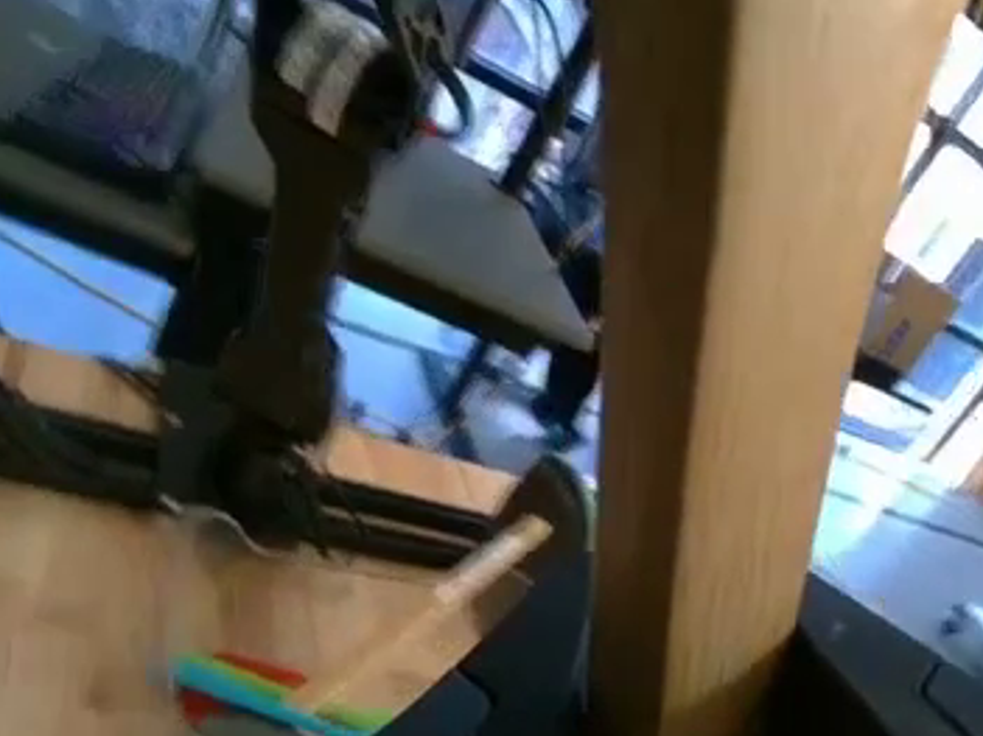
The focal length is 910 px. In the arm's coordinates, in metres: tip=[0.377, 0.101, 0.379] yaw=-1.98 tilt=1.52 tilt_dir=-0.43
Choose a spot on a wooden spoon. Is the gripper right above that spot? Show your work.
Wooden spoon: at (670, 345)
Spot straight below the gripper: below the picture
Gap right in the picture ~ -0.022 m
Gap up in the picture ~ -0.034 m (measured parallel to the ground, though from here the point appears above the landing spot)
Picture right, in the arm's axes = (cos(yaw), sin(yaw)) = (cos(-1.98), sin(-1.98)) = (-0.398, -0.917)
Picture up, in the arm's axes = (-sin(yaw), cos(yaw)) = (0.917, -0.398)
Move = gap right * picture right + gap up * picture up = -0.022 * (-0.398, -0.917) + (-0.034) * (0.917, -0.398) = (-0.022, 0.034) m
Target = tip + move = (0.377, 0.101) + (-0.022, 0.034) = (0.355, 0.135) m
Distance to move = sqrt((-0.022)**2 + 0.034**2) = 0.040 m
Lined up (within 0.02 m)? 0.040 >= 0.02, so no
